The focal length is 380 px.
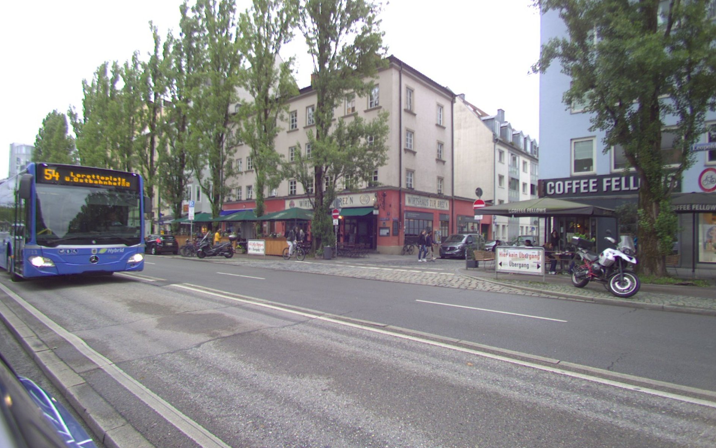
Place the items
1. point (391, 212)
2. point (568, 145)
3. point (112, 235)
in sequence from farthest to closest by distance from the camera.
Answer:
point (391, 212), point (568, 145), point (112, 235)

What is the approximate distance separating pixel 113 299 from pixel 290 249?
42.8 ft

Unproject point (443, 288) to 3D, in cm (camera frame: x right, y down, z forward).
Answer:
(242, 178, 1074)

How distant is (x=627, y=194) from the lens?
17.8 metres

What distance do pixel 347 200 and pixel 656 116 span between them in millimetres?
20154

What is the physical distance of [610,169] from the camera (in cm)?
1828

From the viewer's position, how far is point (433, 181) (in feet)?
103

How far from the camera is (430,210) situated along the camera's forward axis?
102ft

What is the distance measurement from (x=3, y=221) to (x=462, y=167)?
39.6 meters

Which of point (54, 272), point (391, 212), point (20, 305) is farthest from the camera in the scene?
point (391, 212)

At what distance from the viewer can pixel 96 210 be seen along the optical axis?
1124cm

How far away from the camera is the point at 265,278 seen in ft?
41.9

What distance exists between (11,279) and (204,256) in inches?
448

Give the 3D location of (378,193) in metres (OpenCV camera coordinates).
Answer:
(1.49, -2.15, 27.52)

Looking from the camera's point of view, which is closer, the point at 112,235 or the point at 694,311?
the point at 694,311

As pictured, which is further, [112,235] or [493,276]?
[493,276]

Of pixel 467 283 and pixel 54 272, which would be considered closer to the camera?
pixel 54 272

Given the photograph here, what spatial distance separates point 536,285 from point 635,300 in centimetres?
250

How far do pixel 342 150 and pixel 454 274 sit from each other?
985 cm

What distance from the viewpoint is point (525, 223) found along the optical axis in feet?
160

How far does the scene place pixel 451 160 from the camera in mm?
33927

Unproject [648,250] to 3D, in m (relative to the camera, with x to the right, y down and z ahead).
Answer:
(9.41, 0.84, 12.32)

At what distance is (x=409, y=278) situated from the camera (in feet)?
42.5
